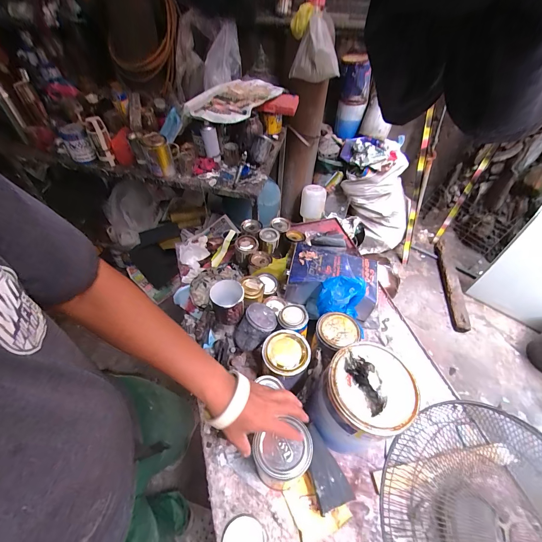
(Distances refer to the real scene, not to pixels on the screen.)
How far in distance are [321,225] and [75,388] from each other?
3.101ft

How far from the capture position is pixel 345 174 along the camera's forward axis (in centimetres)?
176.2

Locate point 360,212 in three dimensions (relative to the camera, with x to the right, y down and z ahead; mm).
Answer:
(581, -381, 1877)

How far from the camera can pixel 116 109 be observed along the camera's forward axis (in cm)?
128.7

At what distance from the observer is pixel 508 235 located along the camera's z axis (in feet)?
6.19

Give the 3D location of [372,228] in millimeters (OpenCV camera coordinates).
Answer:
(680, -285, 1929)

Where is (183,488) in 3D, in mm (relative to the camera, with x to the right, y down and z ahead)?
(-338, 838, 1111)

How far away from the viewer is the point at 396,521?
0.56m

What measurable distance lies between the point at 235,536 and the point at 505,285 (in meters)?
1.91

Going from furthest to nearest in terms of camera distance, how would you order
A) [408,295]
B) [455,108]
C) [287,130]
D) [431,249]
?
[431,249] → [408,295] → [287,130] → [455,108]

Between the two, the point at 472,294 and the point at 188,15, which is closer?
the point at 188,15

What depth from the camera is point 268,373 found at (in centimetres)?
61.2

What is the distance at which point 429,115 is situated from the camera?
1.61 metres

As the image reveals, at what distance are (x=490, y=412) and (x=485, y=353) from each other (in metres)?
1.21

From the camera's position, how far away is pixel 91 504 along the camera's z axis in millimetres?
293

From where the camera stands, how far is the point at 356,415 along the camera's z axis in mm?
486

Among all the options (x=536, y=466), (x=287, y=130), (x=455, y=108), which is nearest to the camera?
(x=455, y=108)

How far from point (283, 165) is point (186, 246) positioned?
37.78 inches

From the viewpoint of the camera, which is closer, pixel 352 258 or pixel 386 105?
pixel 386 105

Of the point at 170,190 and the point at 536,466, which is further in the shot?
the point at 170,190

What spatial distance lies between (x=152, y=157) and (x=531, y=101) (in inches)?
45.18

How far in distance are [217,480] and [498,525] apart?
0.50 meters

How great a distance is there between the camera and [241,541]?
52.6 cm
